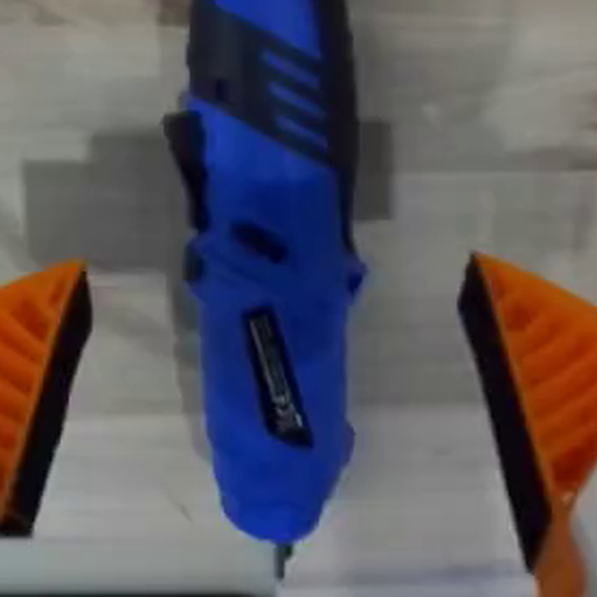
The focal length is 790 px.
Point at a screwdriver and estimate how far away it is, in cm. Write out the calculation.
Pixel: (272, 132)
Edge pixels: (191, 223), (352, 218)
Apparent size = √((352 - 191)² + (223 - 218)²) = 161 px
True size ≈ 4.7 cm
Depth = focal length · true size / apparent size = 790 · 4.7 / 161 = 23.1 cm
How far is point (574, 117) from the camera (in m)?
0.256
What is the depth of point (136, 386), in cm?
28.3
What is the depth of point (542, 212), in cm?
26.8
